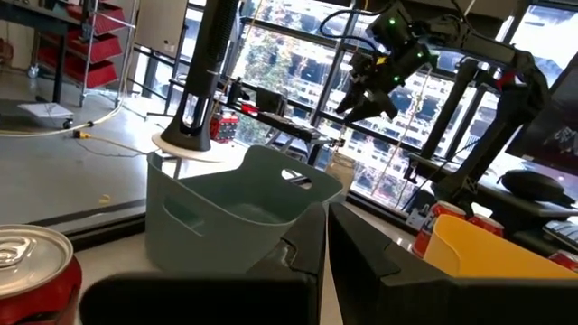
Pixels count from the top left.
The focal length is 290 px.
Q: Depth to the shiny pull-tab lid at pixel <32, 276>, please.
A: About 131 millimetres.
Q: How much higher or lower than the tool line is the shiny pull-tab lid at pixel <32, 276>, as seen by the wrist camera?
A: Down by 37 millimetres.
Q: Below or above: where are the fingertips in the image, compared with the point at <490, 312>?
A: Above.
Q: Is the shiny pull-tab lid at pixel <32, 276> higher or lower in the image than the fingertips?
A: Lower.
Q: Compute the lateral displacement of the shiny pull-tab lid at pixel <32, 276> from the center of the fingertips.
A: Left by 127 millimetres.
